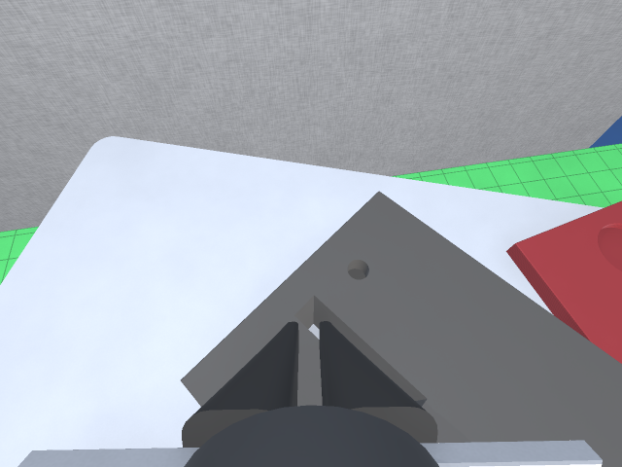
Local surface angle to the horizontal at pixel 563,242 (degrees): 0 degrees
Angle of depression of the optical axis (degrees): 61 degrees
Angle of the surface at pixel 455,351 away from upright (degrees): 90 degrees
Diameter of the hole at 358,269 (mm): 12 mm
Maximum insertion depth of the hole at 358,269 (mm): 13 mm
